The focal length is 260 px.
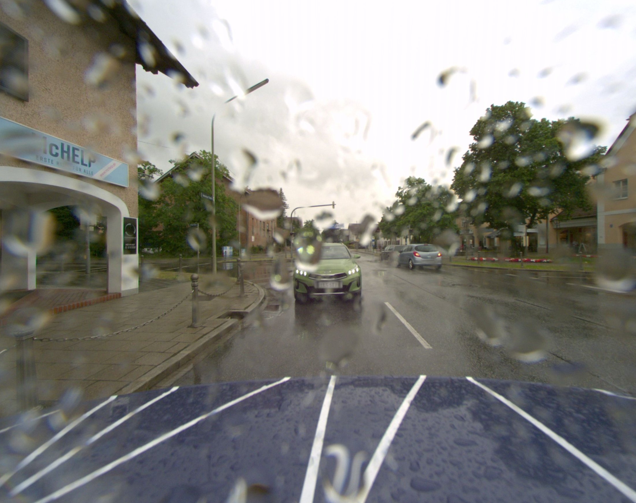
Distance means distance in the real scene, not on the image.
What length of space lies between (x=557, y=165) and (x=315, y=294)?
2364 cm

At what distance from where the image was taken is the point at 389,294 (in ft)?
26.4

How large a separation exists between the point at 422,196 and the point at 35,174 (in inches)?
1611

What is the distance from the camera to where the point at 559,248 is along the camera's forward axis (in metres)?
27.6

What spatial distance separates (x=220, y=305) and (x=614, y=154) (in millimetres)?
32986

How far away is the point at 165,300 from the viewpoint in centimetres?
753

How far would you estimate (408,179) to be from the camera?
5214 cm

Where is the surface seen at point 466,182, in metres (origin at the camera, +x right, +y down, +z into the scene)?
(13.29, -6.10, 22.49)

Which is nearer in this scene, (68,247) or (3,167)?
(3,167)

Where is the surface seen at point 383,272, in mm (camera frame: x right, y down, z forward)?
(3531, 1120, 13818)

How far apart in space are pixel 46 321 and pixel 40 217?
4512 mm

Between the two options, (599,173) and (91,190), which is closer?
(91,190)

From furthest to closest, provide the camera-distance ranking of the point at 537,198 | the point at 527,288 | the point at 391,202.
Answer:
the point at 391,202 → the point at 527,288 → the point at 537,198

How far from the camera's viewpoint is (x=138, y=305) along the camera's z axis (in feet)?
22.8

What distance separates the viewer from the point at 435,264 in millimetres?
13004

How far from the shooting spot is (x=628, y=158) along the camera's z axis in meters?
20.0

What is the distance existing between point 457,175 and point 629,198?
13360mm

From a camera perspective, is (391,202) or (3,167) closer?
(3,167)

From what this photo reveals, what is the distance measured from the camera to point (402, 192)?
170ft

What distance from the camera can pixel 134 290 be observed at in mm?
7532

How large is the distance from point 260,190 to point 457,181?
154 ft

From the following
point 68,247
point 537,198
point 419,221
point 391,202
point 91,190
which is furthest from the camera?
point 391,202

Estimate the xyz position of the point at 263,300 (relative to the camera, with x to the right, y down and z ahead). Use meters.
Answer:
(-1.54, 1.39, 7.77)
